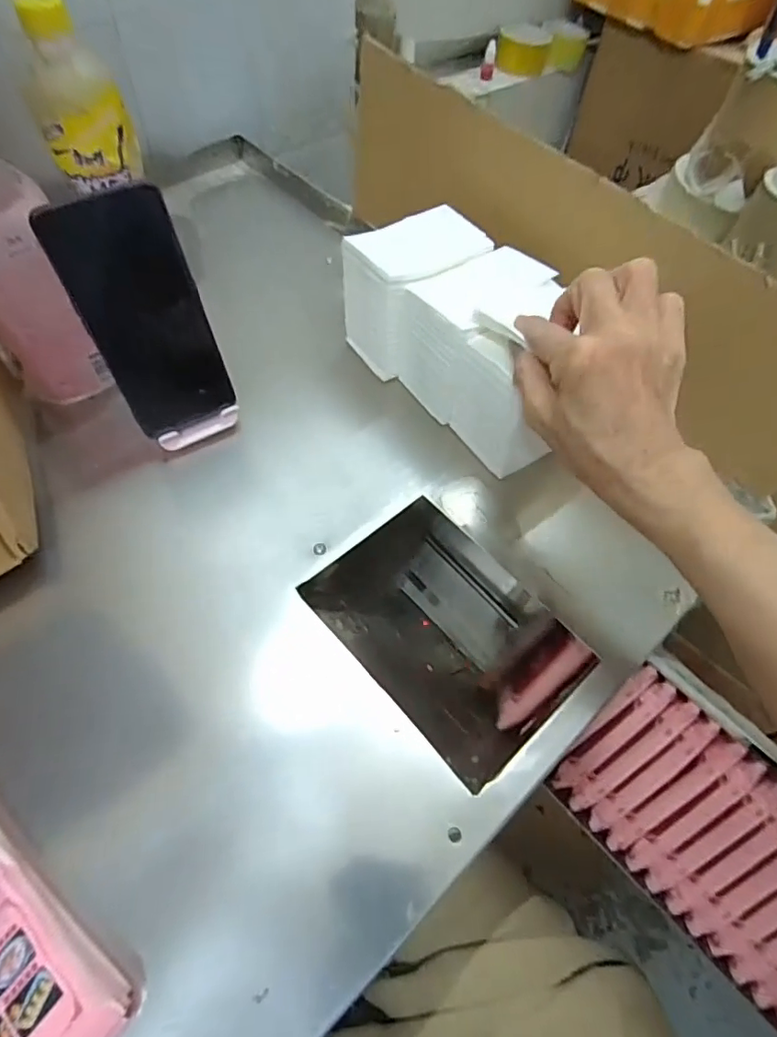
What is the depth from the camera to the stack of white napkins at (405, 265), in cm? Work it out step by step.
Edge pixels: (452, 208), (349, 346)
True size parallel to the image plane ~ 15.0 cm
Apparent size = sqrt((452 - 349)**2 + (346 - 208)**2) = 172 px
Focal length ~ 530 px
Depth = focal length * true size / apparent size = 530 * 15.0 / 172 = 46.2 cm
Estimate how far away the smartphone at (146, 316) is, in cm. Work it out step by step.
Edge pixels: (89, 194), (189, 445)
True size parallel to the image plane ~ 18.8 cm
Apparent size = sqrt((189 - 89)**2 + (445 - 194)**2) = 270 px
Depth = focal length * true size / apparent size = 530 * 18.8 / 270 = 36.9 cm
